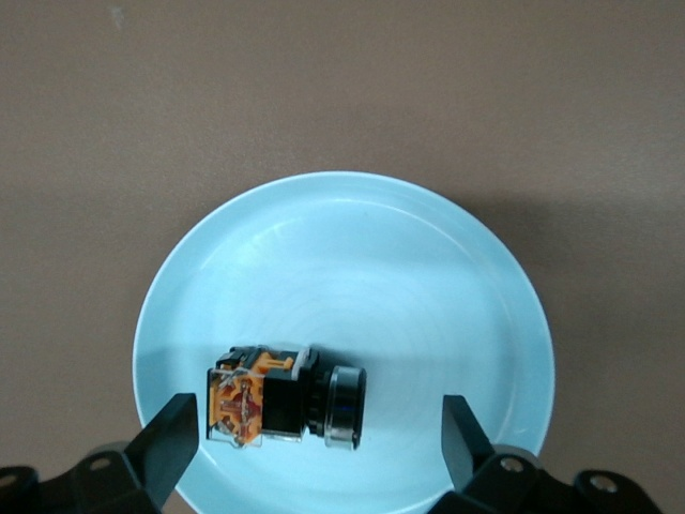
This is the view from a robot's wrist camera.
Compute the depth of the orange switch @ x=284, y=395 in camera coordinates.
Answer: Approx. 17.3 cm
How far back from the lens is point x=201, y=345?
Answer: Approx. 19.7 cm
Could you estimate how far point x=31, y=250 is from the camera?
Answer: Approx. 20.2 cm
